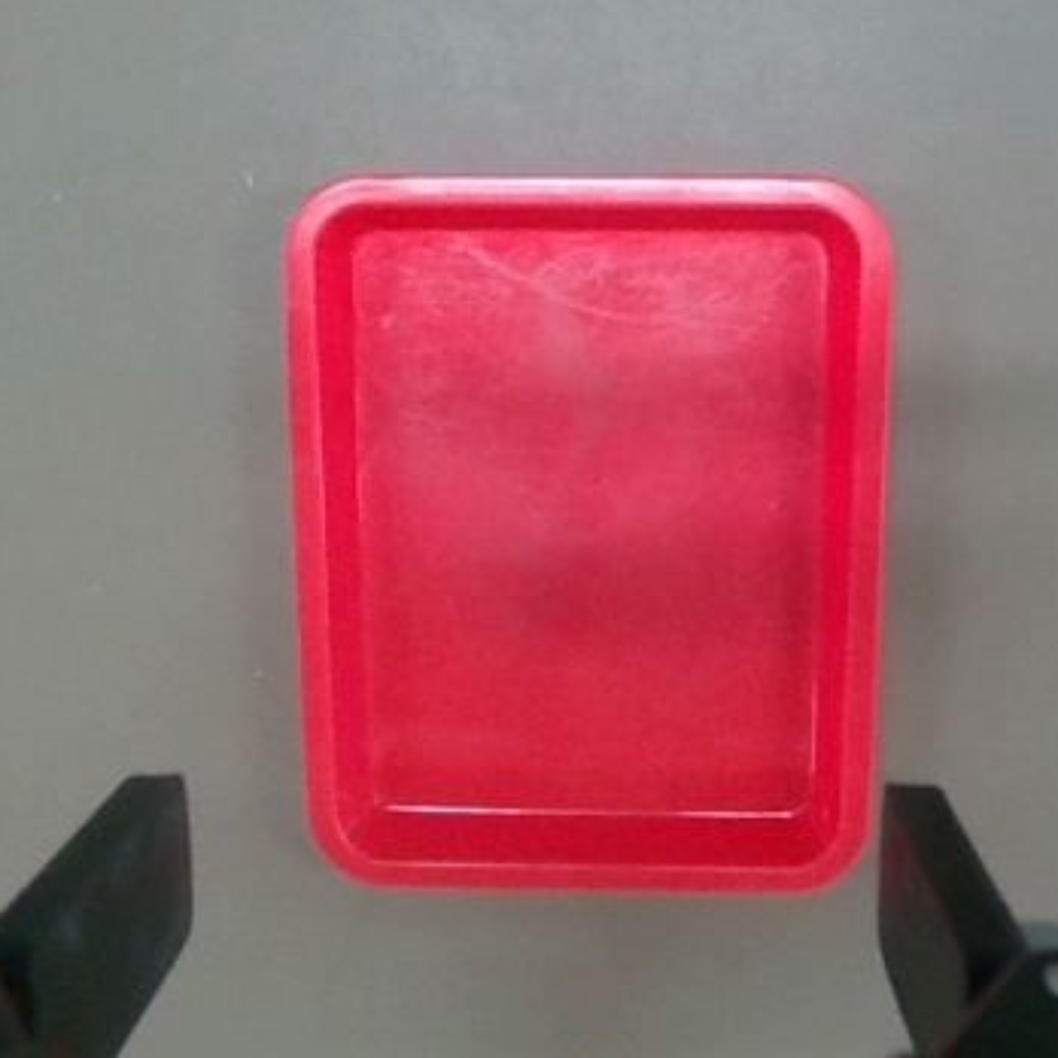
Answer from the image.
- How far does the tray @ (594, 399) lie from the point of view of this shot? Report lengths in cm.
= 55.1
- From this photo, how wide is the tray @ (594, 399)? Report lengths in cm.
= 26.6
